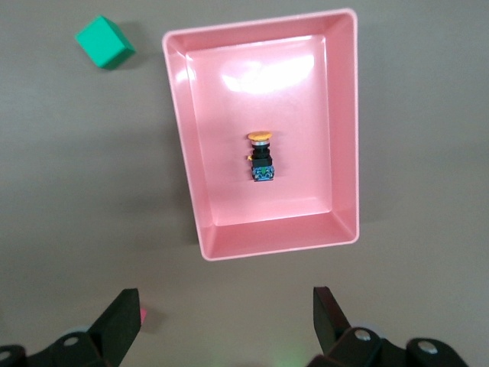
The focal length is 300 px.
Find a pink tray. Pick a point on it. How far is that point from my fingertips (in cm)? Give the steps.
Where the fingertips would meet: pixel (226, 292), depth ≈ 16.4 cm
Pink tray: pixel (279, 76), depth ≈ 46.4 cm
Forward = object depth − fingertip depth = 46.4 − 16.4 = 30.0 cm
Right of the fingertips ≈ 6.3 cm
Down from the fingertips ≈ -23.1 cm
Straight-line distance = √(forward² + right² + down²) = √(30.0² + 6.3² + (-23.1)²) = 38.4 cm
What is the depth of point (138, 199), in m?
0.522
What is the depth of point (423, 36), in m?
0.451
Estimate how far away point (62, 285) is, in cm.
57.2
